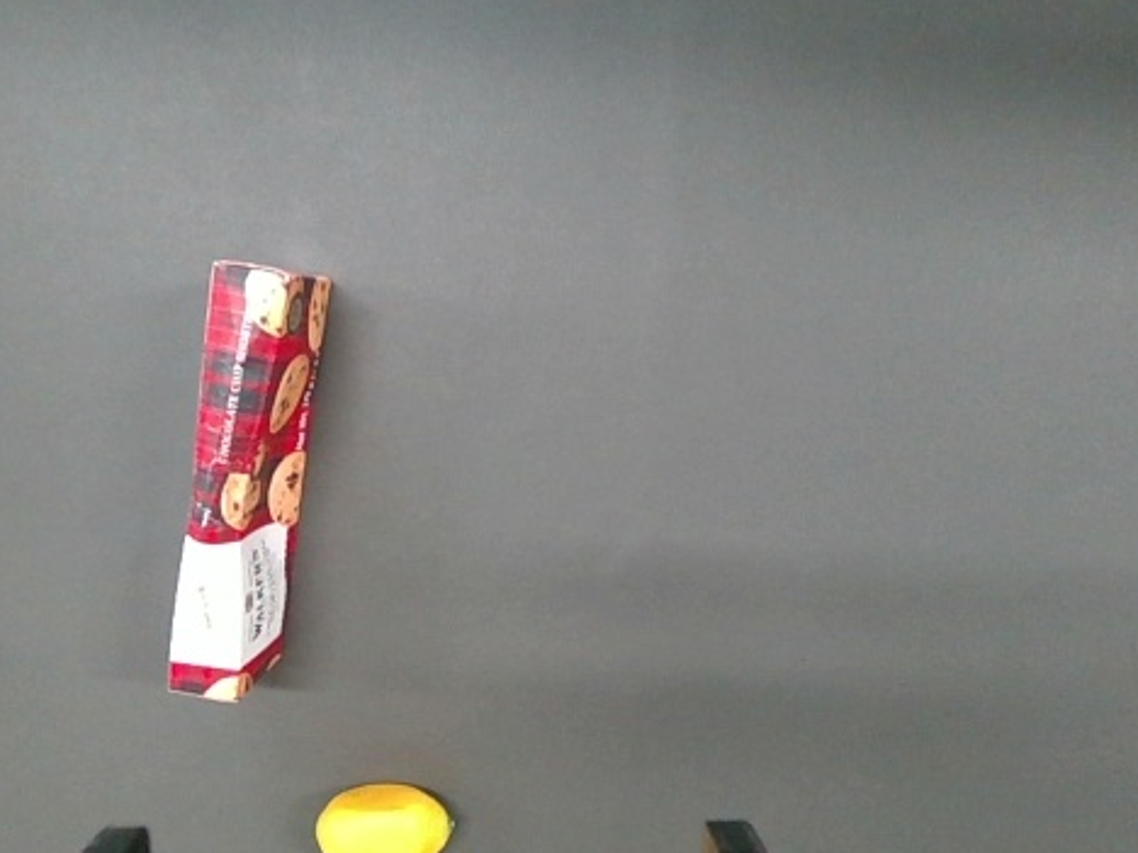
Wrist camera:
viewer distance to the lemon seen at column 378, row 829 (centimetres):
56.9
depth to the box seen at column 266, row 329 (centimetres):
46.4
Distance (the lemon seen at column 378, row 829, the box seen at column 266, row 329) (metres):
0.302
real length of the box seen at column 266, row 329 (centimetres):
22.7
